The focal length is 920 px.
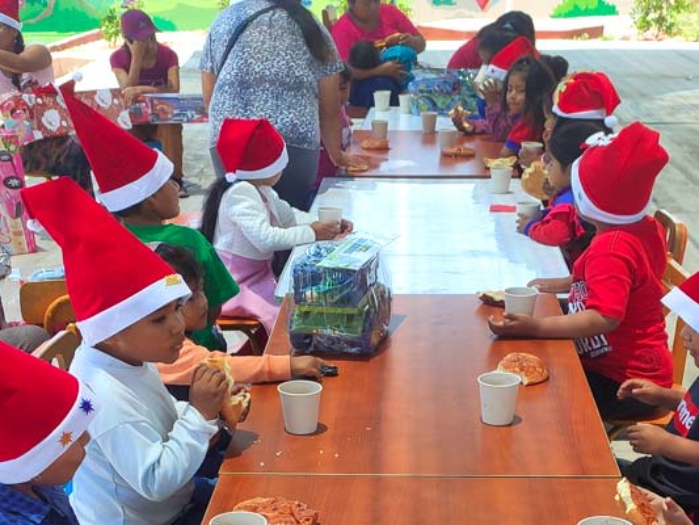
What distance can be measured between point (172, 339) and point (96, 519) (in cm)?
50

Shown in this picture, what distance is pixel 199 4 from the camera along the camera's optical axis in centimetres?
2160

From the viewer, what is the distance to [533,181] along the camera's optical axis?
4525mm

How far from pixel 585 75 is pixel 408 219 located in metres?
1.21

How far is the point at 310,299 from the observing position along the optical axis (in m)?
2.85

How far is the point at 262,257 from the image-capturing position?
407 centimetres

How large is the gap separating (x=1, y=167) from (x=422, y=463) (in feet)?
17.1

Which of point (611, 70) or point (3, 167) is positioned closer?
point (3, 167)

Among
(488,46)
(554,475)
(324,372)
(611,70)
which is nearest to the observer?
(554,475)

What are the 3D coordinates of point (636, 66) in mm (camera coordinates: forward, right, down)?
(16070, 5102, -3484)

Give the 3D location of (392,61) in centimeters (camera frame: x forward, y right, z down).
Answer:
(745, 35, -164)

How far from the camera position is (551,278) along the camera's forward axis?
3.50 metres

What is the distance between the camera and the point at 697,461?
2.35m

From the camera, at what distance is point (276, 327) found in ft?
10.3

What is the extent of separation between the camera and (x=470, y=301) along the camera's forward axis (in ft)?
11.0

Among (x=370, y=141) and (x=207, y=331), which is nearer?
(x=207, y=331)

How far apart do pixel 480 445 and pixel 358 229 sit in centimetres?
190

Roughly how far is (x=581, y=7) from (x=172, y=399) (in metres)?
22.6

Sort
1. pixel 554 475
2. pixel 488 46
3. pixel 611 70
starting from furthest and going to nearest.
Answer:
pixel 611 70
pixel 488 46
pixel 554 475

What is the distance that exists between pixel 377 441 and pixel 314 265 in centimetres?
64

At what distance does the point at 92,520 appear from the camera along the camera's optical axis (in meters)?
2.40

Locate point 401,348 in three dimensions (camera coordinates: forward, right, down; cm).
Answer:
(297, 17, 28)

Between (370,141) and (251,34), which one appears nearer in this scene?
(251,34)
